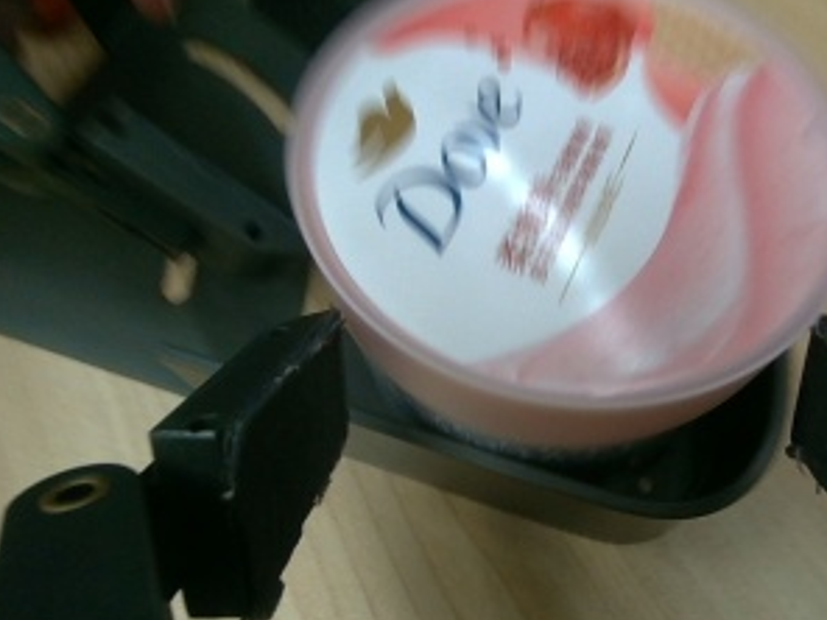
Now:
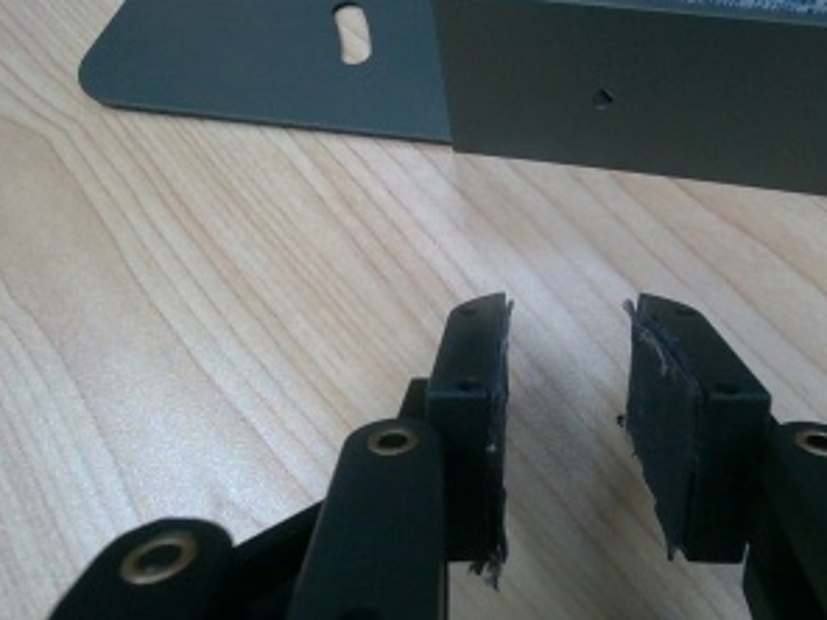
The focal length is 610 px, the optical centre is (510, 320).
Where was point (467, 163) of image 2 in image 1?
hidden
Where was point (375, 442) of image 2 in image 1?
on the gripper
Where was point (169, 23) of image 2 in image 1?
[27, 226]
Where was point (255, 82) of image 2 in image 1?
[89, 312]
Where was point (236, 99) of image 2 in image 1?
[66, 330]
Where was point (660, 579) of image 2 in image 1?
out of view
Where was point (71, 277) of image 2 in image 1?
out of view
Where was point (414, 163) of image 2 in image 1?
hidden
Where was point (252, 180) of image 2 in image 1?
[60, 424]
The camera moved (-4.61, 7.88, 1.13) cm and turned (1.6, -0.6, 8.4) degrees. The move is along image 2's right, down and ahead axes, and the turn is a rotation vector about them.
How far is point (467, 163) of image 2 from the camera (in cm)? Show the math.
Same point in image 1: hidden, so can't triangulate
Depth ≈ 14.0 cm
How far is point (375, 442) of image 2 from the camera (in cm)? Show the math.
Same point in image 1: it moves with the camera, so can't triangulate
Depth ≈ 6.7 cm
